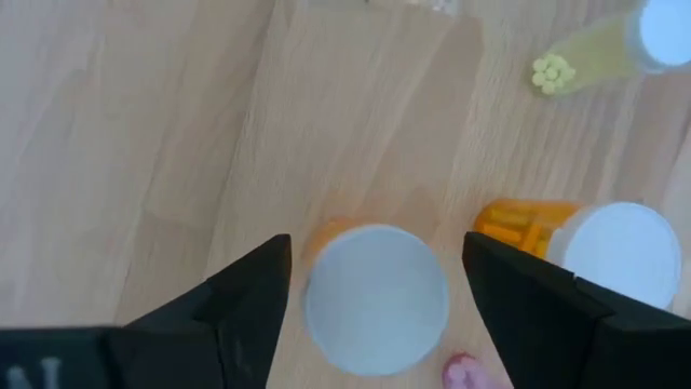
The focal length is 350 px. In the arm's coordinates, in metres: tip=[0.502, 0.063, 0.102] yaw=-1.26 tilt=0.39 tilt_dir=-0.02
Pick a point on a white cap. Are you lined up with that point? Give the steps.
White cap: pixel (376, 297)
Going straight down, the gripper lands at: (377, 252)
Gap right in the image ≈ -0.002 m
Gap up in the image ≈ -0.012 m
Image right, in the arm's axes = (cos(yaw), sin(yaw)) = (cos(-1.26), sin(-1.26)) = (0.306, -0.952)
Image up, in the arm's axes = (-sin(yaw), cos(yaw)) = (0.952, 0.306)
Move = gap right · image right + gap up · image up = -0.002 · (0.306, -0.952) + (-0.012) · (0.952, 0.306) = (-0.012, -0.002) m
New position = tip + move = (0.502, 0.063) + (-0.012, -0.002) = (0.490, 0.061) m
Length of the move = √((-0.012)² + (-0.002)²) = 0.012 m
Lined up (within 0.02 m)? 0.012 < 0.02, so yes
